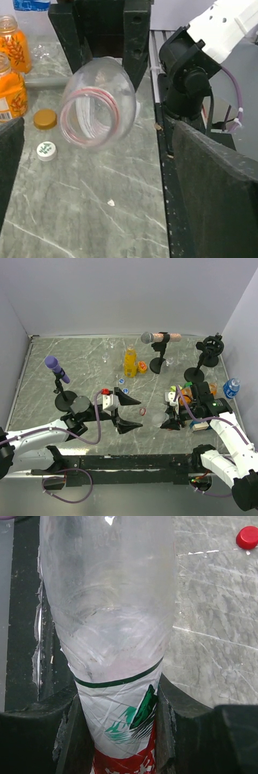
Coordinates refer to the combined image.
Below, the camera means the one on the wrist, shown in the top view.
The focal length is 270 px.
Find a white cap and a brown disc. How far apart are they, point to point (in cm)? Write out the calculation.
White cap: pixel (47, 150), depth ≈ 41.1 cm
Brown disc: pixel (45, 120), depth ≈ 45.7 cm
Difference across the image ≈ 4.4 cm
Depth difference = 45.7 - 41.1 = 4.6 cm
Distance = √(difference across the image² + depth difference²) = √(4.4² + 4.6²) = 6.4 cm
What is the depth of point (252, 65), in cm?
60.9
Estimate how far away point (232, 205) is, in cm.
7.3
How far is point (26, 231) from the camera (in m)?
0.334
